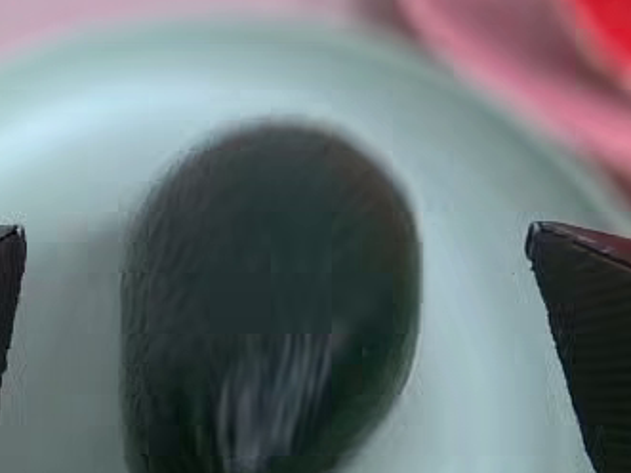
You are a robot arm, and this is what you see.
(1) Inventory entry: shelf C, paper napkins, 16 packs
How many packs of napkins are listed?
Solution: 16 packs
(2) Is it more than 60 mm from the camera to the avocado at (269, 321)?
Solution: Yes
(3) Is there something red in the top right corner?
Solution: Yes, there is a bright red patch there.
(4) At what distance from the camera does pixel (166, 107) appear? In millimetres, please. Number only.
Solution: 207
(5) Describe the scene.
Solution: A blurry close-up shows a dark green, rounded object, probably an avocado, on a pale green surface that looks like a plate. Dark gripper fingers show at the left and right edges. Pink and a patch of bright red are visible behind, toward the top.
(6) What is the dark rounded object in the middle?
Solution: It looks like an avocado.
